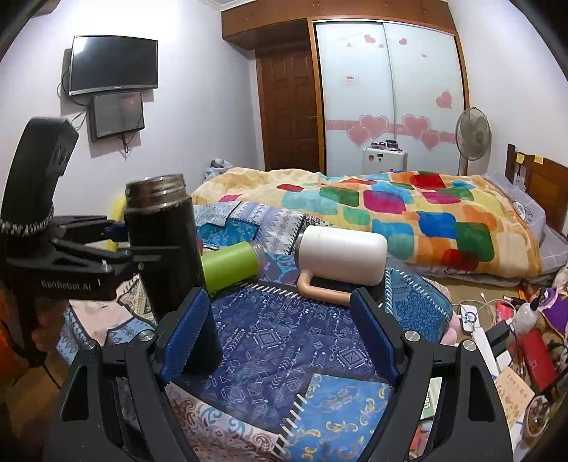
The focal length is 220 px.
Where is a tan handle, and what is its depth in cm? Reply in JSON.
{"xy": [322, 293], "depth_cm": 30.8}
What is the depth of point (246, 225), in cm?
66.0
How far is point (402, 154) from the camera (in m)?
1.449
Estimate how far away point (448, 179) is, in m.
0.803
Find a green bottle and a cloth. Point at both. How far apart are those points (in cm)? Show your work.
Green bottle: pixel (231, 265), depth ~ 34.2 cm
Cloth: pixel (277, 341), depth ~ 25.2 cm
Gap across the image ~ 11.2 cm
Depth gap = 34.2 - 25.2 = 9.0 cm
Distance = sqrt(gap across the image**2 + depth gap**2) = sqrt(11.2**2 + 9.0**2) = 14.4 cm
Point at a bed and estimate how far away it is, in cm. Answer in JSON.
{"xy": [391, 210], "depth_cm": 69.0}
